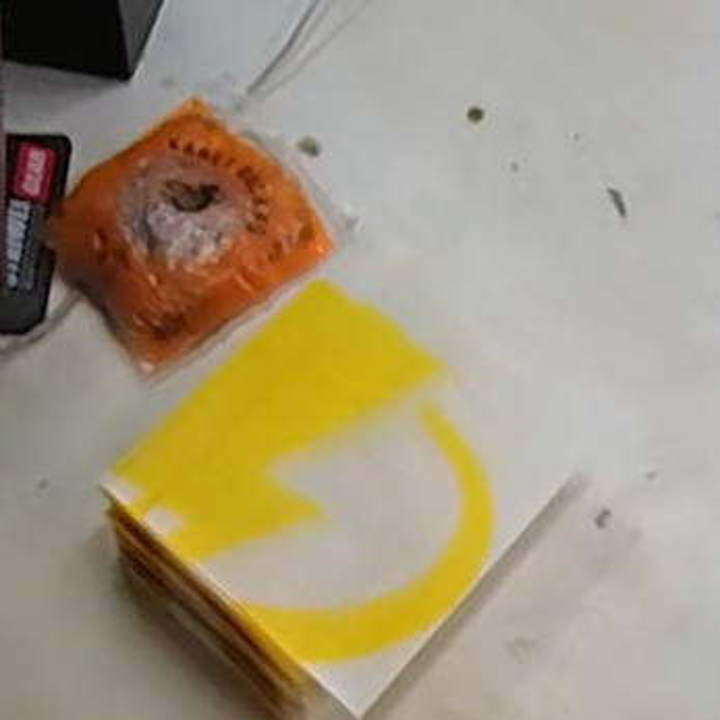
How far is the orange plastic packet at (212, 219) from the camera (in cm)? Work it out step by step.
Edge pixels: (84, 296), (282, 156)
Actual size ≈ 12.0 cm
Size in the image = sqrt((282 - 84)^2 + (296 - 156)^2) = 242 px
Focal length ≈ 1210 px
Distance from the camera = focal length * actual size / size in the image = 1210 * 12.0 / 242 = 60.0 cm
